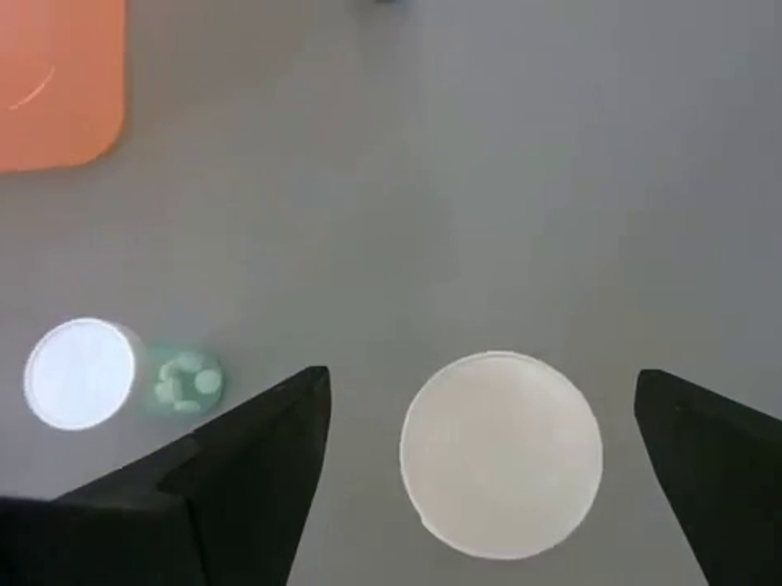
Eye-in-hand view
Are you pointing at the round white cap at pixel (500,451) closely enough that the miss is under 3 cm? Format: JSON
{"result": true}

